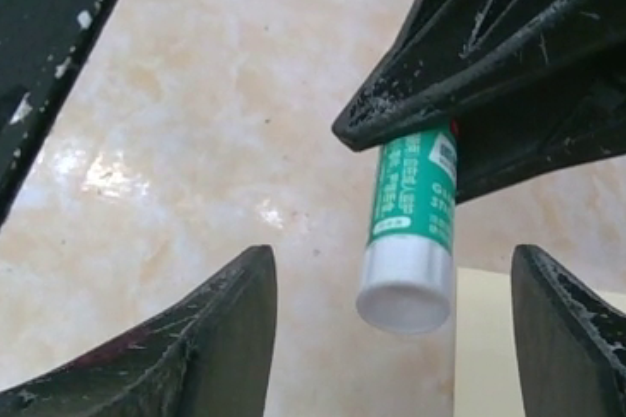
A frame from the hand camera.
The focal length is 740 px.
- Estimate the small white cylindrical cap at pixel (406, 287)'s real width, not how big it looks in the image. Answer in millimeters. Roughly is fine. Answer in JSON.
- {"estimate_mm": 18}
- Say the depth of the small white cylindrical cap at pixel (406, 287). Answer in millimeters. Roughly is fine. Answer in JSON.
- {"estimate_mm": 147}
